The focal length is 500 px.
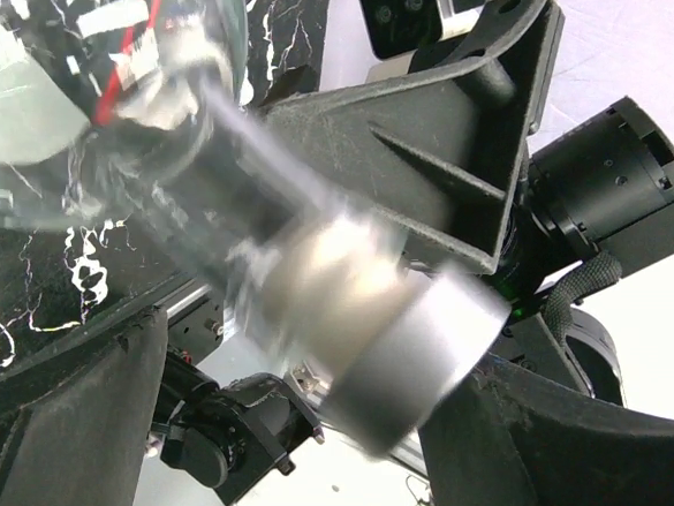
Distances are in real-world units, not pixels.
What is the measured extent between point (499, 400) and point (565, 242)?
18.8 cm

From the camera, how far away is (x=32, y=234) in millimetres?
270

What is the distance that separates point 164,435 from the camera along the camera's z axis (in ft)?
1.129

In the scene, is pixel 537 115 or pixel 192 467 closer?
pixel 537 115

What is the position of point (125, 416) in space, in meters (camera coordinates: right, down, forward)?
(-0.049, 0.038, 0.110)

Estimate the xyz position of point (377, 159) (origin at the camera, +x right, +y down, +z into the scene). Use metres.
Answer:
(0.011, -0.026, 0.140)

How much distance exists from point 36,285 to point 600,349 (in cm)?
30.9

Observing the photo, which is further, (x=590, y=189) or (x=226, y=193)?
(x=590, y=189)

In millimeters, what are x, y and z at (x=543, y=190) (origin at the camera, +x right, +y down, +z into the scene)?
(94, -29, 239)

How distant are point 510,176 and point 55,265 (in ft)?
0.872

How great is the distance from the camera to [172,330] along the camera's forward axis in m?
0.412

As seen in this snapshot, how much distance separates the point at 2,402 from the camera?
7.1 cm

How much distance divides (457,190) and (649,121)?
0.414 feet

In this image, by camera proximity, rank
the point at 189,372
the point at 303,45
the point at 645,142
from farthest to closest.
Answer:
the point at 303,45, the point at 189,372, the point at 645,142

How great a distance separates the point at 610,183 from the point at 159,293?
318mm

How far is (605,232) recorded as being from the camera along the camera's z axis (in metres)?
0.235

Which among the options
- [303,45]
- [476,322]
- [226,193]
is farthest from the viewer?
[303,45]

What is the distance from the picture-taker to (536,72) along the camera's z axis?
169mm

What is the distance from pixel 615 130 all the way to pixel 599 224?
0.135ft

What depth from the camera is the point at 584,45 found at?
1.293 feet

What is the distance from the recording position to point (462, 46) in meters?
0.171

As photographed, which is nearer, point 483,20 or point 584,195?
point 483,20

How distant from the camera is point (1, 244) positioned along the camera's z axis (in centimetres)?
25.5
